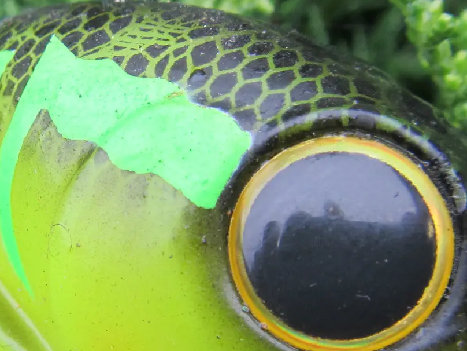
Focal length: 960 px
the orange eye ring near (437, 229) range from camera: 67 millimeters
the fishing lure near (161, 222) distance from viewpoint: 70 millimeters
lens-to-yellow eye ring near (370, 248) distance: 66 millimeters
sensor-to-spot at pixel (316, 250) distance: 67 millimeters
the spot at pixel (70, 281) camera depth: 74 millimeters
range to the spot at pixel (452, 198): 69 millimeters
